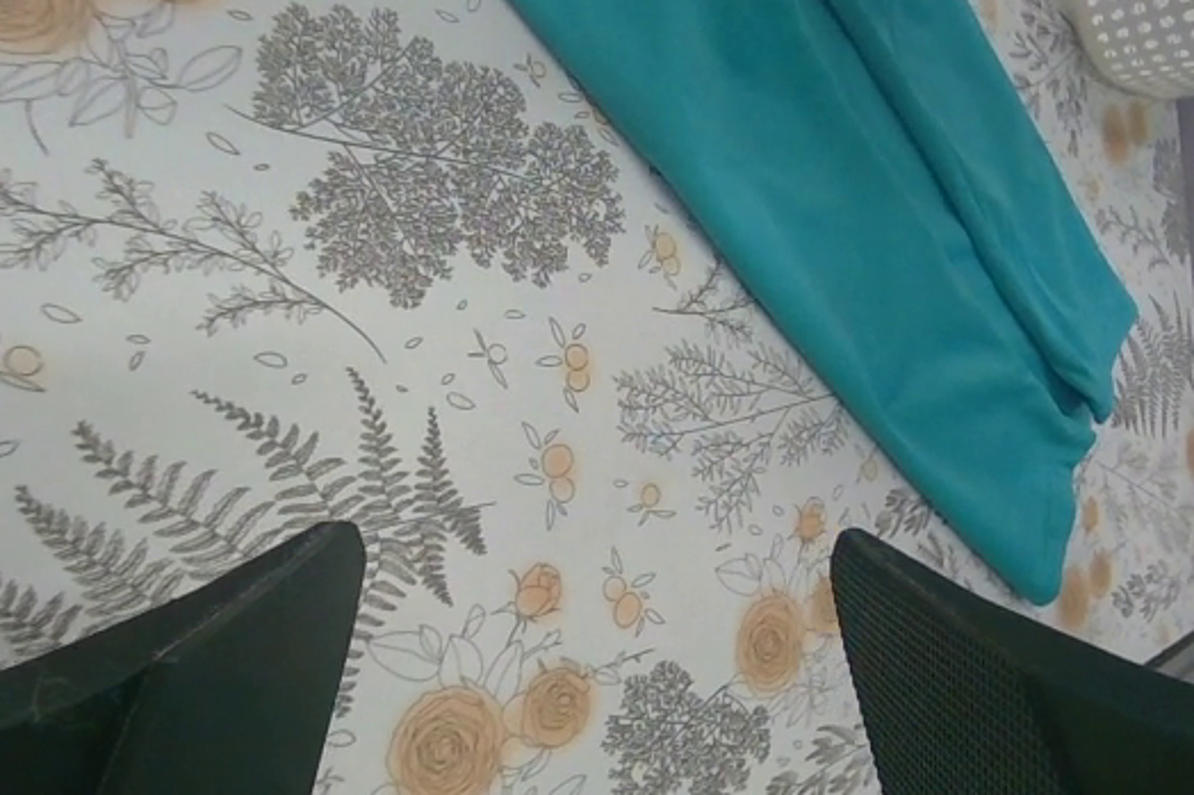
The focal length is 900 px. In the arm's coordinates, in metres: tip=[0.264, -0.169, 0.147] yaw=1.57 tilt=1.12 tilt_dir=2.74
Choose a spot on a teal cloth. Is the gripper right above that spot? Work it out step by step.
Teal cloth: at (780, 42)
Going straight down, the gripper lands at: (303, 536)
Offset right in the image ≈ 0.175 m
Offset up in the image ≈ 0.196 m
Image right, in the arm's axes = (cos(yaw), sin(yaw)) = (cos(1.57), sin(1.57)) = (0.001, 1.000)
Image up, in the arm's axes = (-sin(yaw), cos(yaw)) = (-1.000, 0.001)
Move = offset right × image right + offset up × image up = 0.175 × (0.001, 1.000) + 0.196 × (-1.000, 0.001) = (-0.196, 0.175) m
Target = tip + move = (0.264, -0.169) + (-0.196, 0.175) = (0.068, 0.006) m
Length of the move = √((-0.196)² + 0.175²) = 0.263 m
Lined up (within 0.02 m)? 0.263 ≥ 0.02, so no
